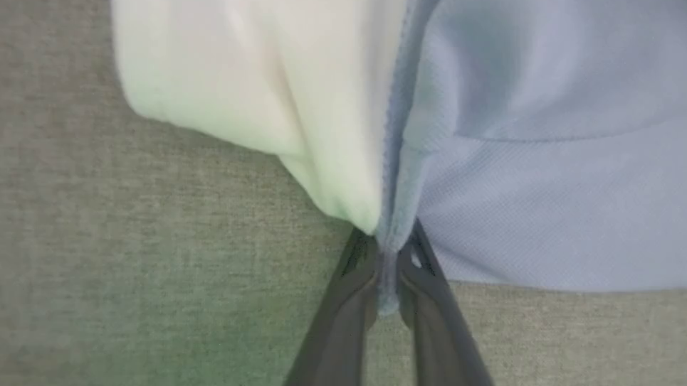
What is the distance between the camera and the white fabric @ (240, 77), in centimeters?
Approximately 8.4 cm.
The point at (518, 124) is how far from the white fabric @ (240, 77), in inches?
Approximately 2.9 in.
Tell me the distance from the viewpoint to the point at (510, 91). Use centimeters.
Approximately 8.8 cm.
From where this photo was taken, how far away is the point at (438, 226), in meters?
Approximately 0.094 m.
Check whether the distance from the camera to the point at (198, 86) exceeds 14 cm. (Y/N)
N.
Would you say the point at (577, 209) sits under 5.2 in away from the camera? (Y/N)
Y.
